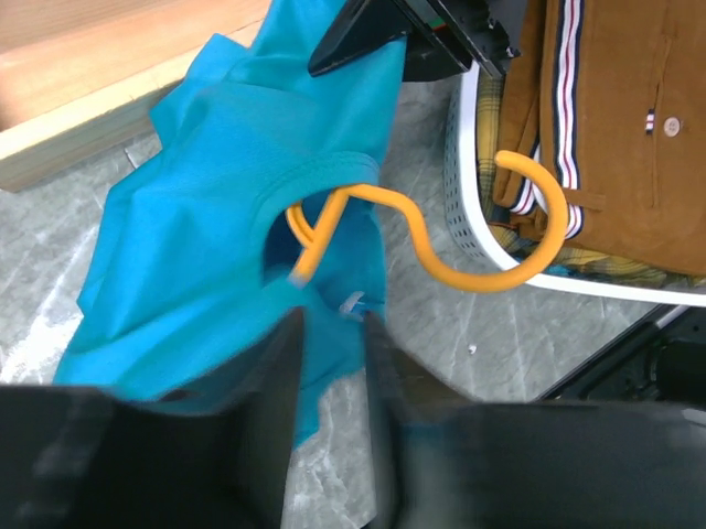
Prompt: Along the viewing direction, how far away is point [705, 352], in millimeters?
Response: 380 millimeters

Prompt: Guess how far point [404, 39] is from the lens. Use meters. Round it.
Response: 0.20 meters

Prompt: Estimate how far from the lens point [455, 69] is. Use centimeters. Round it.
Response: 21 centimeters

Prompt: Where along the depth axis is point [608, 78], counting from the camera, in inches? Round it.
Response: 12 inches

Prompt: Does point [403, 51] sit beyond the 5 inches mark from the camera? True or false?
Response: True

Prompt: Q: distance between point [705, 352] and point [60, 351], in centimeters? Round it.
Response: 53 centimeters

